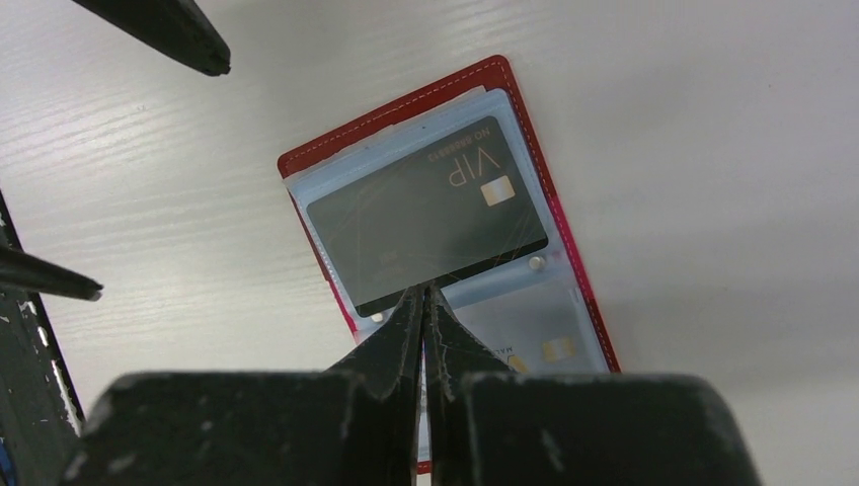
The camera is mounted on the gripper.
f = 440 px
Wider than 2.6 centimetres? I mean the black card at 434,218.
yes
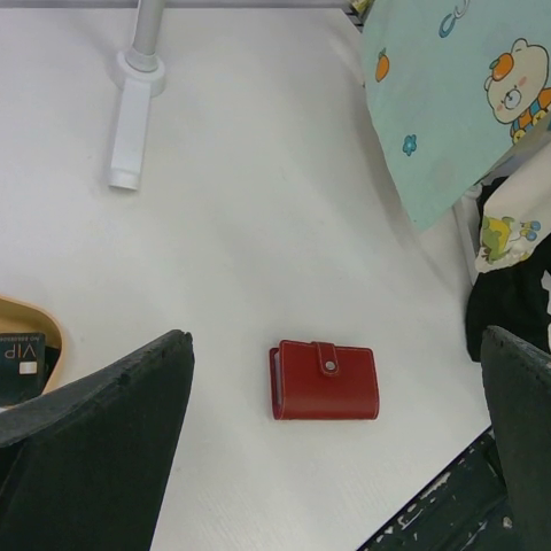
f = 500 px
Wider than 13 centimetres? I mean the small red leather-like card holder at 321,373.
no
